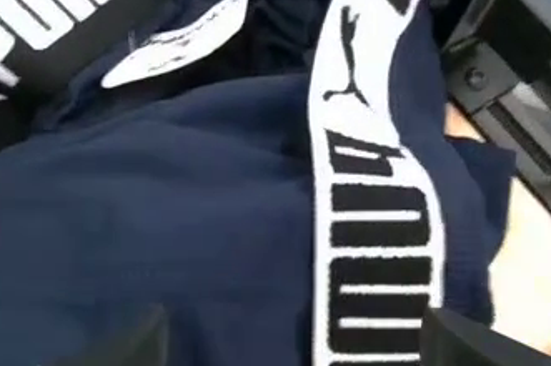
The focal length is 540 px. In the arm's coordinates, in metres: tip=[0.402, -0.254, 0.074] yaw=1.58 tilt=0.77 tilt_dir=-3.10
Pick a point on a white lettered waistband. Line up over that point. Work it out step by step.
White lettered waistband: pixel (385, 230)
Spot straight below the gripper: (292, 349)
Offset right in the image ~ 0.022 m
Offset up in the image ~ 0.026 m
Image right, in the arm's axes = (cos(yaw), sin(yaw)) = (cos(1.58), sin(1.58)) = (-0.009, 1.000)
Image up, in the arm's axes = (-sin(yaw), cos(yaw)) = (-1.000, -0.009)
Move = offset right * image right + offset up * image up = 0.022 * (-0.009, 1.000) + 0.026 * (-1.000, -0.009) = (-0.026, 0.022) m
Goal = tip + move = (0.402, -0.254) + (-0.026, 0.022) = (0.376, -0.232) m
Length of the move = sqrt((-0.026)**2 + 0.022**2) = 0.034 m
Lined up before the move (within 0.02 m)? 0.034 >= 0.02, so no
